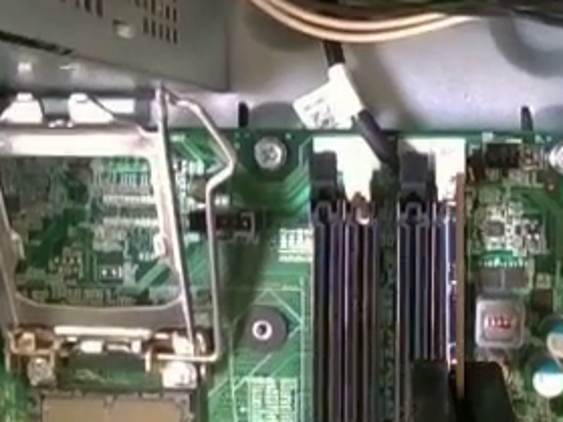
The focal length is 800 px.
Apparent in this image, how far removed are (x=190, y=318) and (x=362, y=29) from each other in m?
0.080

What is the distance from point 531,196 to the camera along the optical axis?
0.613 feet

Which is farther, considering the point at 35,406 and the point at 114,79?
the point at 35,406

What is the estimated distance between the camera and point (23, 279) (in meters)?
0.209

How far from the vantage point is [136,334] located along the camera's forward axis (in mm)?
200

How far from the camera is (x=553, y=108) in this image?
0.633ft

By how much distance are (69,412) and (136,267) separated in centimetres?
4.0

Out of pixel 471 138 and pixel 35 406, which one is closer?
pixel 471 138

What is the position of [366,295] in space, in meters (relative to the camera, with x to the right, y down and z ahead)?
(0.021, 0.020, 0.191)

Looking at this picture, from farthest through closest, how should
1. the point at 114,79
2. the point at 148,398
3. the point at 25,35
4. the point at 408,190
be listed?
the point at 148,398
the point at 408,190
the point at 114,79
the point at 25,35

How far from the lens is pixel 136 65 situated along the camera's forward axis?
14.6 centimetres

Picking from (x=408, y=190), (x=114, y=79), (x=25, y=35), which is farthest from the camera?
(x=408, y=190)

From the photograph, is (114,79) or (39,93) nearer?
(114,79)

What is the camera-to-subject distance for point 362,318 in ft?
0.628

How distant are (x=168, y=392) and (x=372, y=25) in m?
0.103

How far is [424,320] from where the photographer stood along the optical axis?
0.618ft

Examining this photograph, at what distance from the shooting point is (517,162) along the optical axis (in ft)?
0.607

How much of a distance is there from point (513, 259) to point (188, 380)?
0.279ft

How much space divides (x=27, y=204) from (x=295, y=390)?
0.265 ft

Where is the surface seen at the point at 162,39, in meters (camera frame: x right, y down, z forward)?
(-0.023, -0.034, 0.159)

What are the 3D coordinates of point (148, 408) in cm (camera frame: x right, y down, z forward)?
(-3.2, 4.8, 20.6)

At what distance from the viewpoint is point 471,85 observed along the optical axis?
196mm

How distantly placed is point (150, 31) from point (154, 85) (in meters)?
0.022
